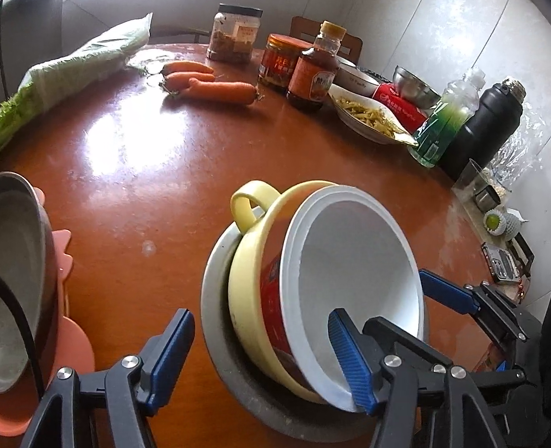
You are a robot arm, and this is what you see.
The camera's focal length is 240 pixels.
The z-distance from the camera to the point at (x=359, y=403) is 64 mm.
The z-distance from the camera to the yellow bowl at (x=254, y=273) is 87 mm.
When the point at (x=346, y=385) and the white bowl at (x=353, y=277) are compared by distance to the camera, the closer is the point at (x=346, y=385).
